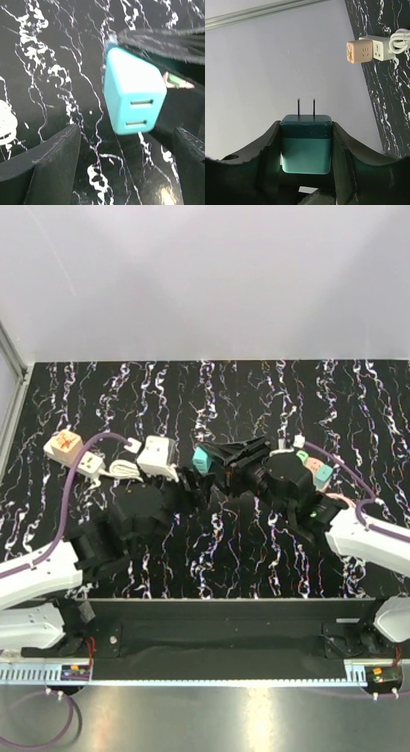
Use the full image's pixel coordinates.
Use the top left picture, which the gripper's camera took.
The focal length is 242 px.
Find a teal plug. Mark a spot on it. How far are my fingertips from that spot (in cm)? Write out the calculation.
Where the fingertips would meet: at (126, 135), depth ≈ 14.9 cm
Teal plug: at (132, 93), depth ≈ 11.8 cm
Ahead = object depth - fingertip depth = 11.8 - 14.9 = -3.1 cm
Right of the fingertips ≈ 0.3 cm
Down from the fingertips ≈ -2.5 cm
Straight-line distance = √(ahead² + right² + down²) = √((-3.1)² + 0.3² + (-2.5)²) = 4.0 cm
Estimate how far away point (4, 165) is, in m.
0.087
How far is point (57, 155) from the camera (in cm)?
10.6
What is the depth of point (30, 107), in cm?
38.0
